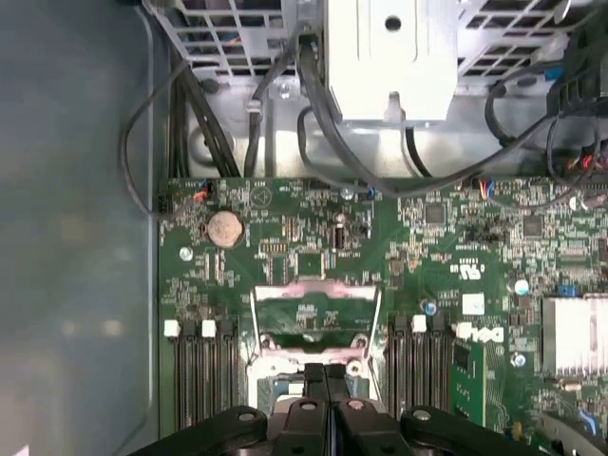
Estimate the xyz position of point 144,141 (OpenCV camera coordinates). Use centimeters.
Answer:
(-8.6, -5.0, 20.6)

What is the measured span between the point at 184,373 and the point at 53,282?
111 millimetres

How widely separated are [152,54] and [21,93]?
119mm

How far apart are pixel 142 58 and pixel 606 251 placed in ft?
0.95

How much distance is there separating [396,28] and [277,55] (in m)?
0.08

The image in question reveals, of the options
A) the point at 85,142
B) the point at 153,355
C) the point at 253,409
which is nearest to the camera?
the point at 253,409

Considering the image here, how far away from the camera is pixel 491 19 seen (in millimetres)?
168

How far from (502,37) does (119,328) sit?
0.23 meters

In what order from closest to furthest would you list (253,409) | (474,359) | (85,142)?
(253,409), (85,142), (474,359)

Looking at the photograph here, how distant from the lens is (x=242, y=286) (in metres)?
0.22

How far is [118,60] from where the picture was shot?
17.7 centimetres

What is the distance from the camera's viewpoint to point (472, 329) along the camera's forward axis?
0.725 ft

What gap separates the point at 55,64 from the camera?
5.07 inches

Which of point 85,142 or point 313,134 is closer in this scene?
point 85,142

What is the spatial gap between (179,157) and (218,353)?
0.12 metres

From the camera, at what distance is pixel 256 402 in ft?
0.71

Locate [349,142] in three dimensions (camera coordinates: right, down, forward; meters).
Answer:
(0.030, -0.056, 0.236)

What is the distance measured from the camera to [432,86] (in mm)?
140

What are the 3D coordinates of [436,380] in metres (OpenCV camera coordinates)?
(0.078, 0.086, 0.217)

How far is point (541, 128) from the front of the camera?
20.2cm

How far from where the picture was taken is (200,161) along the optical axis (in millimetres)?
237

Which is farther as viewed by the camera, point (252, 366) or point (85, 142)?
point (252, 366)
